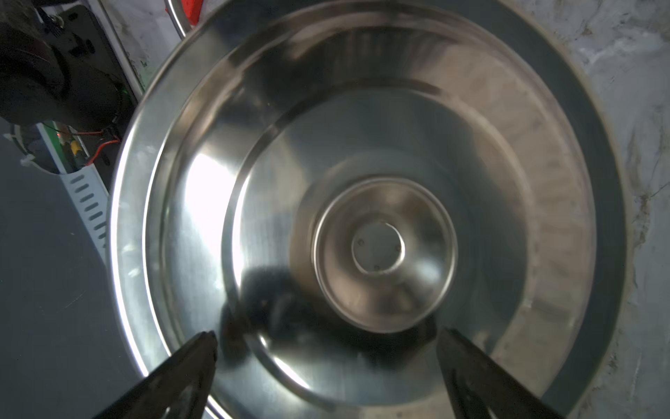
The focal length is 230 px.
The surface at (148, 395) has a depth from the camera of 6.2cm.
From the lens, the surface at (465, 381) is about 8.0cm away.
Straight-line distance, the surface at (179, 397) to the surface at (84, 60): 35.9cm.
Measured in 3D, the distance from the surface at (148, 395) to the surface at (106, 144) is 31.5cm.
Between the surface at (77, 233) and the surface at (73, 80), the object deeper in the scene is the surface at (77, 233).
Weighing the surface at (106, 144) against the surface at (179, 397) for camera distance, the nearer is the surface at (179, 397).
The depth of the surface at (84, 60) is 26.0cm.
